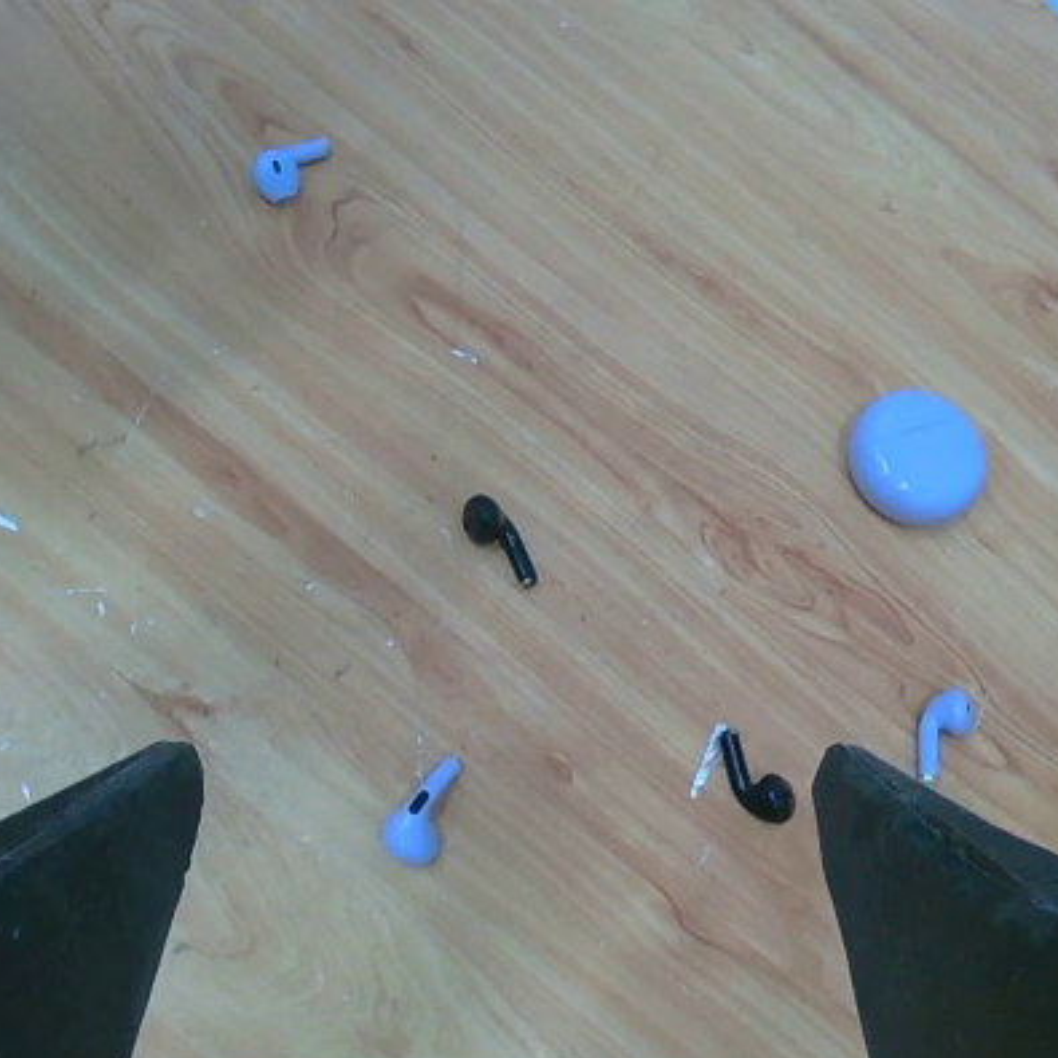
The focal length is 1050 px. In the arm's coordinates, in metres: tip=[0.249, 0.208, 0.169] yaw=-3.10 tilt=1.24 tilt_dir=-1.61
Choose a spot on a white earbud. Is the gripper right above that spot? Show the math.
White earbud: at (952, 716)
Going straight down, the gripper lands at: (393, 900)
Offset right in the image: about 0.178 m
Offset up in the image: about 0.063 m
Image right, in the arm's axes = (cos(yaw), sin(yaw)) = (cos(-3.10), sin(-3.10)) = (-0.999, -0.042)
Image up, in the arm's axes = (-sin(yaw), cos(yaw)) = (0.042, -0.999)
Move = offset right * image right + offset up * image up = 0.178 * (-0.999, -0.042) + 0.063 * (0.042, -0.999) = (-0.175, -0.070) m
New position = tip + move = (0.249, 0.208) + (-0.175, -0.070) = (0.074, 0.138) m
Distance to move = sqrt((-0.175)^2 + (-0.070)^2) = 0.188 m
Lined up (within 0.02 m)? 0.188 >= 0.02, so no
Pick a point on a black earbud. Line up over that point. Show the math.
Black earbud: at (767, 796)
Going straight down, the gripper lands at: (393, 900)
Offset right in the image: about 0.111 m
Offset up in the image: about 0.033 m
Image right, in the arm's axes = (cos(yaw), sin(yaw)) = (cos(-3.10), sin(-3.10)) = (-0.999, -0.042)
Image up, in the arm's axes = (-sin(yaw), cos(yaw)) = (0.042, -0.999)
Move = offset right * image right + offset up * image up = 0.111 * (-0.999, -0.042) + 0.033 * (0.042, -0.999) = (-0.110, -0.038) m
New position = tip + move = (0.249, 0.208) + (-0.110, -0.038) = (0.139, 0.170) m
Distance to move = sqrt((-0.110)^2 + (-0.038)^2) = 0.116 m
Lined up before moving (within 0.02 m)? 0.116 >= 0.02, so no
